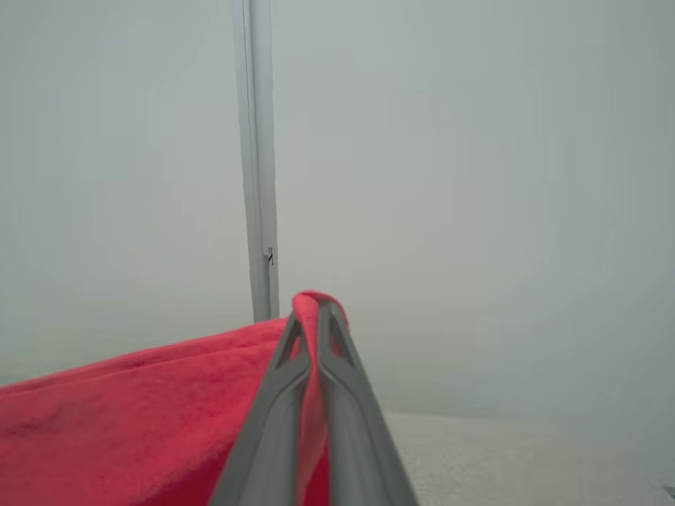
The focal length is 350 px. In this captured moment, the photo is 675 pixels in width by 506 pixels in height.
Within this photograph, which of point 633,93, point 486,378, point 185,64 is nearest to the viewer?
point 633,93

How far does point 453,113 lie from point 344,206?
225 mm

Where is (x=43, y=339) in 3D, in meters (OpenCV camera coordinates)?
(-0.734, 0.214, 0.781)

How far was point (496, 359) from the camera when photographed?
66.5 centimetres

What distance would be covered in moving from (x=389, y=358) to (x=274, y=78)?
1.811 feet

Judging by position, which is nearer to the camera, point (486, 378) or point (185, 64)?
point (185, 64)

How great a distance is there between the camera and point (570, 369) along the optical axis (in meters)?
0.654

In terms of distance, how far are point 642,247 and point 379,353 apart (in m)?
0.473

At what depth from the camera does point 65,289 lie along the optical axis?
742 mm

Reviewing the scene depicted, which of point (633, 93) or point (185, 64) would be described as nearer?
point (633, 93)

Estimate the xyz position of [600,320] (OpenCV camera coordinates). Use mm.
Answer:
(459, 119, 628)

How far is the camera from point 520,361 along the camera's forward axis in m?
0.661

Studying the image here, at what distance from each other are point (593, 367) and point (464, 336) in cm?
23.5

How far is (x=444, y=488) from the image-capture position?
324 mm

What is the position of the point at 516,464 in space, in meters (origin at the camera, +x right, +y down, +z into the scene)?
(0.191, 0.227, 0.366)

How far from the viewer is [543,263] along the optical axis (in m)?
0.618

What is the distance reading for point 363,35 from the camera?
56.7 cm

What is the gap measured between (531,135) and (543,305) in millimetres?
287

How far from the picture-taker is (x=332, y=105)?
59.6 centimetres

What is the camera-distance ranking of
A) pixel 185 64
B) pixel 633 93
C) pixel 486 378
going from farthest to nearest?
pixel 486 378 → pixel 185 64 → pixel 633 93

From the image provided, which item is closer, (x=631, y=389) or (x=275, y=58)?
(x=275, y=58)

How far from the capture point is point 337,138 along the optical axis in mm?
608

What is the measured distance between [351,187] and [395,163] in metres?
0.082
